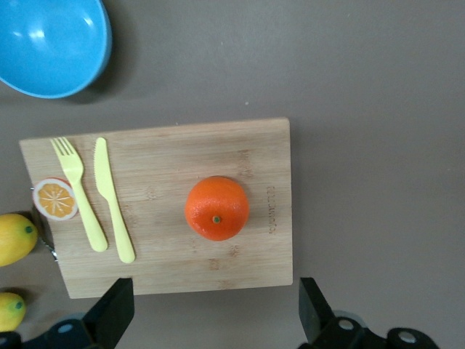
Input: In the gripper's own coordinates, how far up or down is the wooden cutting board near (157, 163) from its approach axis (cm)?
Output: up: 6.4
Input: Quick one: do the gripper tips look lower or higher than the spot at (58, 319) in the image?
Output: higher
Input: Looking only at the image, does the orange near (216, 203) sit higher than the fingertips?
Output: yes
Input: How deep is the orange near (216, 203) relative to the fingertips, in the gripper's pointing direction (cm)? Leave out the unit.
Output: 14.8
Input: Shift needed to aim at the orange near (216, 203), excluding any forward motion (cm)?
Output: left: 1.0; up: 2.0
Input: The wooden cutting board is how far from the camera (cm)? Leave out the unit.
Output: 35.0
